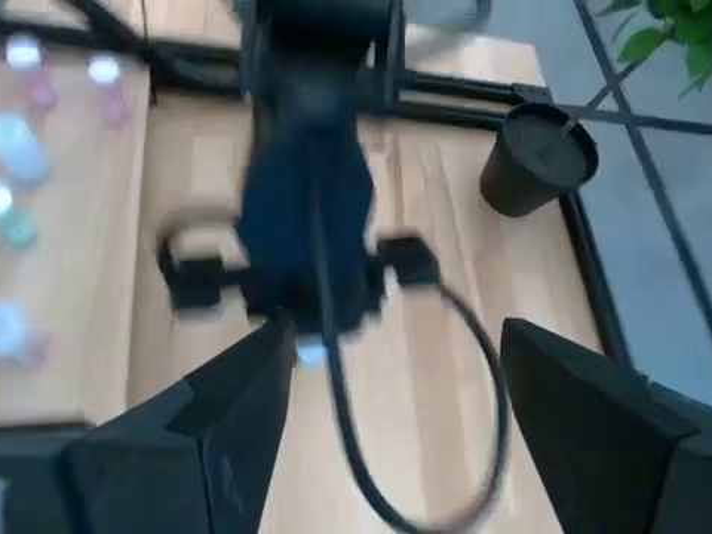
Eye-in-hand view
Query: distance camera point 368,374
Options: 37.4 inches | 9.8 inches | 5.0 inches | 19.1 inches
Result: 19.1 inches
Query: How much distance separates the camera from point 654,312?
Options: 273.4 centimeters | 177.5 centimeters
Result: 177.5 centimeters
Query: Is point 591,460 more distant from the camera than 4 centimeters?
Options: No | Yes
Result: Yes
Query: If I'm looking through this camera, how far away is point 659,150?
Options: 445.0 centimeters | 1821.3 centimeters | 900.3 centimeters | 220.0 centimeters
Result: 220.0 centimeters
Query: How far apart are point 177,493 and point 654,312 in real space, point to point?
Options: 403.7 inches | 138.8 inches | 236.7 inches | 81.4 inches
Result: 81.4 inches
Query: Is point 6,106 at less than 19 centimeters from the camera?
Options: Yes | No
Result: No
